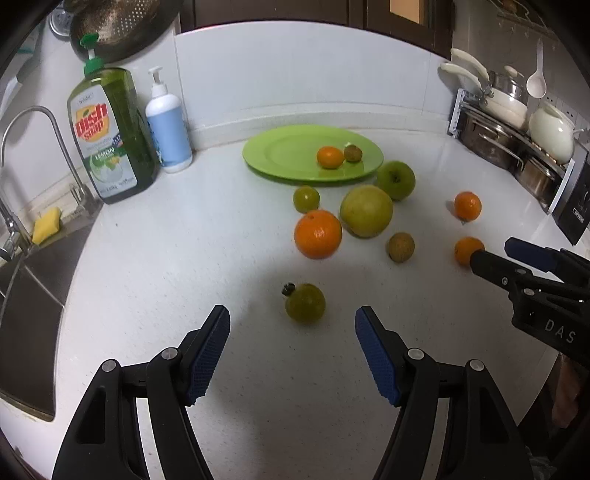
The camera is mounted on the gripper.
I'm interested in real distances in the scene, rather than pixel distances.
direct distance point 300,274–point 460,295 = 15.3 cm
point 159,120/point 342,267 farther from lens = point 159,120
camera depth of point 460,295 = 16.6 cm
